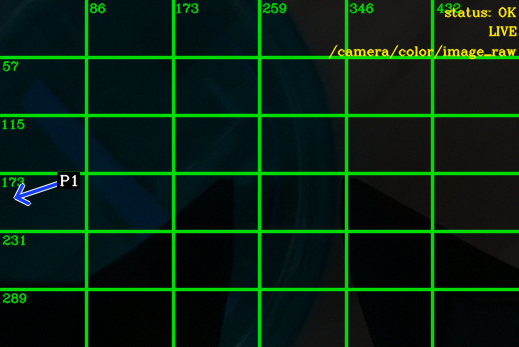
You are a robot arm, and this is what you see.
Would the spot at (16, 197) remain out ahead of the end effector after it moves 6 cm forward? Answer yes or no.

No.

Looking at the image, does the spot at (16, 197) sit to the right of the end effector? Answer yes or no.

No.

